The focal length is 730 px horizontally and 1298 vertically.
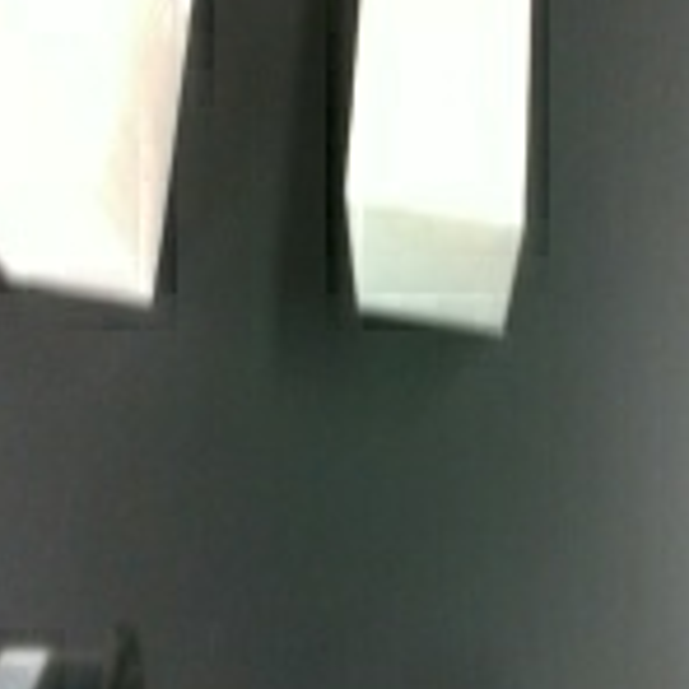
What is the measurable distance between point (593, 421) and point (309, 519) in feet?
0.190

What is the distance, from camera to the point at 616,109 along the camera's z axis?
0.519 ft

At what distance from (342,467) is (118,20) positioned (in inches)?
2.46

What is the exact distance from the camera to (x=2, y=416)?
15.6cm

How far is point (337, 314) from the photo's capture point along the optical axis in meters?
0.154

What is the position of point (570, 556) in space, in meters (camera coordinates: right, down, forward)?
(0.044, 0.023, 0.140)

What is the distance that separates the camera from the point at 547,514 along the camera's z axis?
0.142m

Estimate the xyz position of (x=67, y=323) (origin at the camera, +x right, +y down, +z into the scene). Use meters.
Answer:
(-0.057, -0.003, 0.159)

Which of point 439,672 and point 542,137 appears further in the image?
point 542,137

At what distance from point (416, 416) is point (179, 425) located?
0.157 feet

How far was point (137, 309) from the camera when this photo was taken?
0.158 m

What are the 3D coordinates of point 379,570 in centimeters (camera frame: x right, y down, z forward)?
(0.7, 2.5, 14.3)

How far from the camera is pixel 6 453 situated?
0.154m

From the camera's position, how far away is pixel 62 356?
0.516 feet

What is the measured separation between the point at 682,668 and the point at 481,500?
0.041 m

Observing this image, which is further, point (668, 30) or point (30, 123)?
point (668, 30)

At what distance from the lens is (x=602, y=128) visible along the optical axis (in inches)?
6.21

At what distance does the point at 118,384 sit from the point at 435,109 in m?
0.073

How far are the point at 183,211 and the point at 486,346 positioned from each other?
0.219 feet

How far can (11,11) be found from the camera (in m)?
0.138

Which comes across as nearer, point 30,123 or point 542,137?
point 30,123
